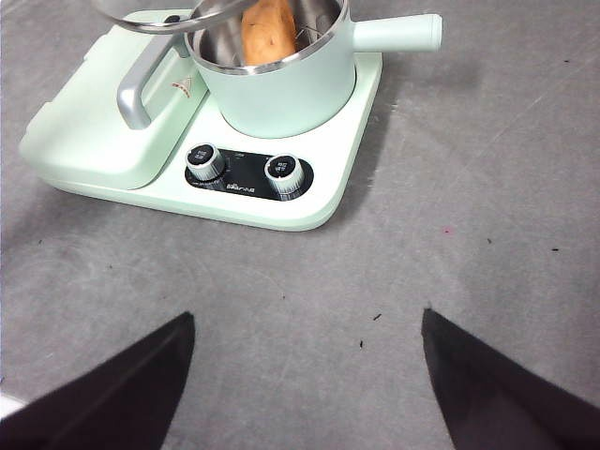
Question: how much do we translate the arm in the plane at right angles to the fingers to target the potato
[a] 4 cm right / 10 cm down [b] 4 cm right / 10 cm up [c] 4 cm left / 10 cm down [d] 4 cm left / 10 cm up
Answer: d

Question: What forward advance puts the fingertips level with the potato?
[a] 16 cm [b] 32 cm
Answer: b

